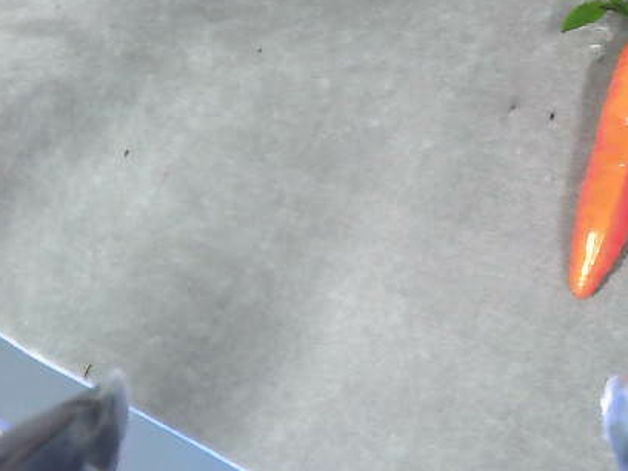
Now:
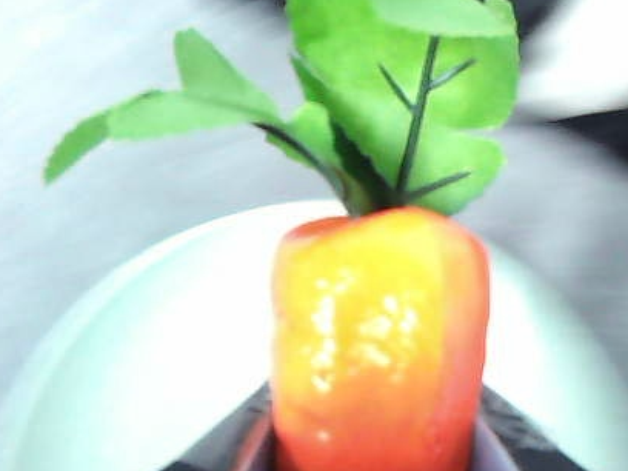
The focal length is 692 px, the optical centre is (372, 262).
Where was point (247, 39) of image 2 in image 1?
out of view
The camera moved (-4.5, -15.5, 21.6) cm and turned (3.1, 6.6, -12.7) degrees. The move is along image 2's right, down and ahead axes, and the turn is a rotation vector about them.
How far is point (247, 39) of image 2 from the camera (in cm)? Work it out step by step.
Same point in image 1: out of view, so can't triangulate
Depth by eye ≈ 33.6 cm
